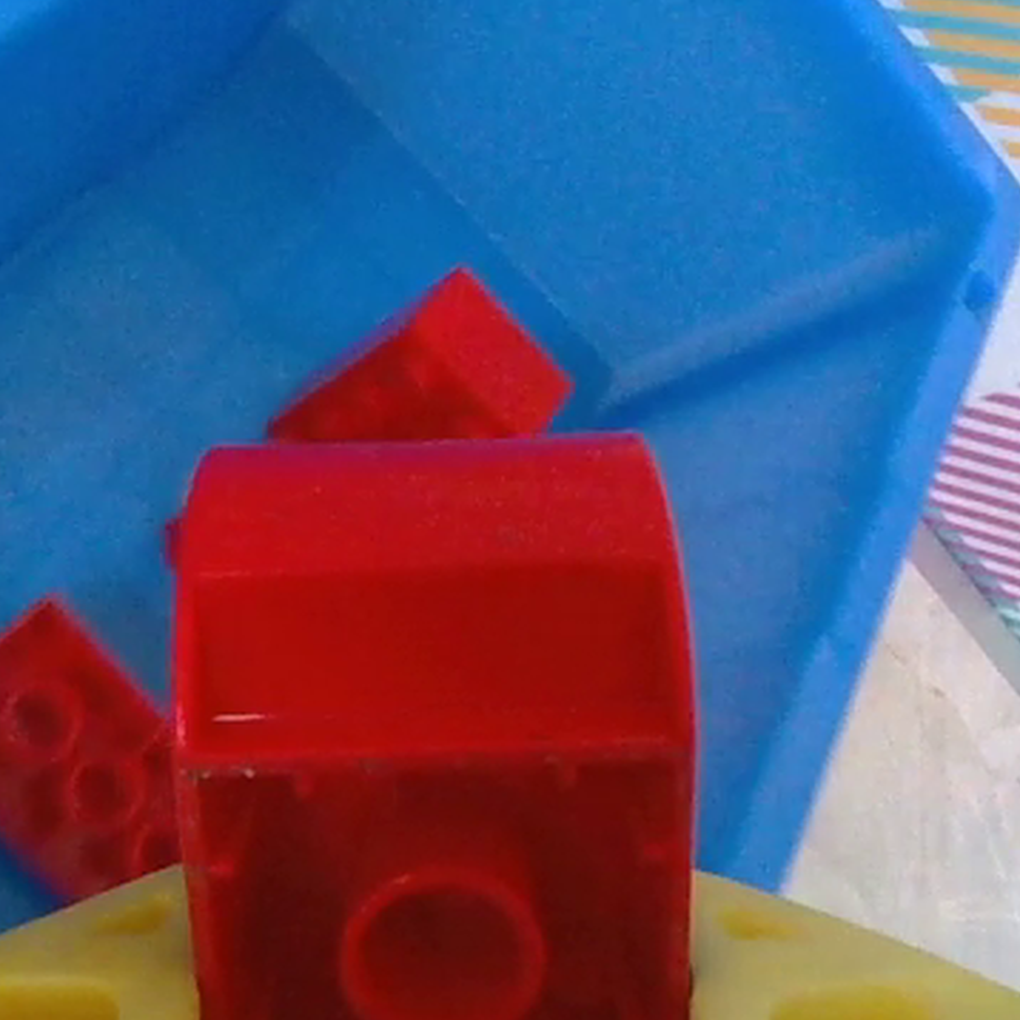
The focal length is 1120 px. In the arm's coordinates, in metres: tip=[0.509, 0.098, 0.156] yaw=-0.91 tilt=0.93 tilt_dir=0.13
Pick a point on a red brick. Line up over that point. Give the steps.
Red brick: at (434, 767)
Spot straight below the gripper: (47, 900)
Offset right in the image ≈ -0.018 m (measured in the arm's xy plane; from this camera angle, the point appears right of the landing spot)
Offset up in the image ≈ 0.011 m
Image right, in the arm's axes = (cos(yaw), sin(yaw)) = (cos(-0.91), sin(-0.91)) = (0.614, -0.790)
Image up, in the arm's axes = (-sin(yaw), cos(yaw)) = (0.790, 0.614)
Move = offset right × image right + offset up × image up = -0.018 × (0.614, -0.790) + 0.011 × (0.790, 0.614) = (-0.002, 0.021) m
New position = tip + move = (0.509, 0.098) + (-0.002, 0.021) = (0.507, 0.119) m
Length of the move = √((-0.002)² + 0.021²) = 0.021 m
Lined up already (within 0.02 m)? 0.021 ≥ 0.02, so no
